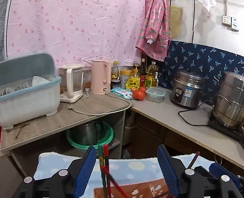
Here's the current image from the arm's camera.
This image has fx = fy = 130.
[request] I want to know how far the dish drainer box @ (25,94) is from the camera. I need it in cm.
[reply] About 44.5 centimeters
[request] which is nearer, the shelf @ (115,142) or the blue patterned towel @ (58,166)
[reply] The blue patterned towel
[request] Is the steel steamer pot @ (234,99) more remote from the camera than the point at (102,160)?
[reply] Yes
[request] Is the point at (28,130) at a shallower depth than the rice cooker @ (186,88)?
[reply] Yes
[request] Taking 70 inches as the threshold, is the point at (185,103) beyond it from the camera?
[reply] No
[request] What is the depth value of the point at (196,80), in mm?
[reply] About 800 millimeters
